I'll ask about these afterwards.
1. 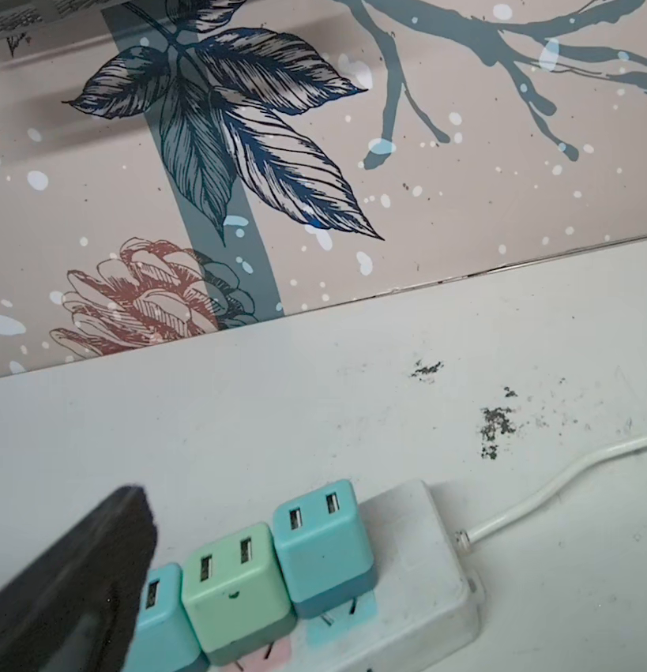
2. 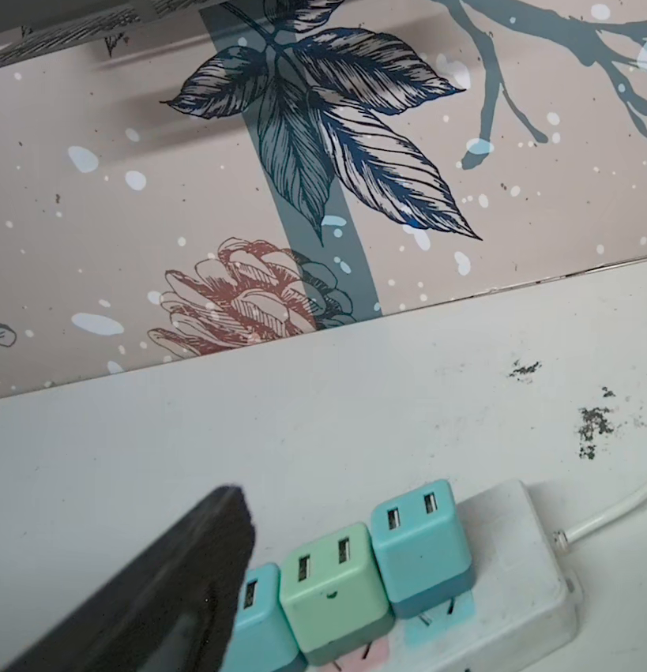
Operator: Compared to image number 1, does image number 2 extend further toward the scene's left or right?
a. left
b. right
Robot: a
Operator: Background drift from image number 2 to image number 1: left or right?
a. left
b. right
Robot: a
